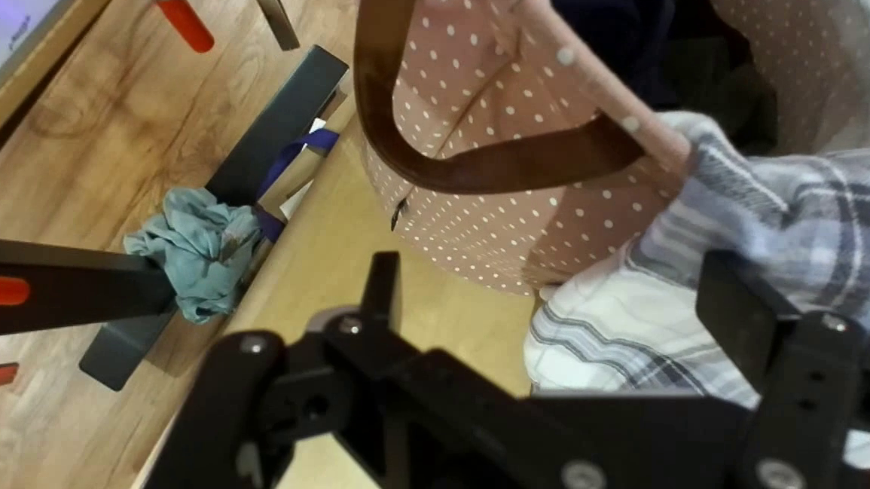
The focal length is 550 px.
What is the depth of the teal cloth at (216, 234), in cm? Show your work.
Physical size ≈ 15.9 cm
Edge pixels: (170, 282), (244, 206)
Apparent size = √((244 − 170)² + (282 − 206)²) = 106 px
Distance from the camera = focal length × physical size / apparent size = 550 × 15.9 / 106 = 82.5 cm
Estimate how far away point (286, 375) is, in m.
0.108
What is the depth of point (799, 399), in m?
0.087
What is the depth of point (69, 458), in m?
0.954
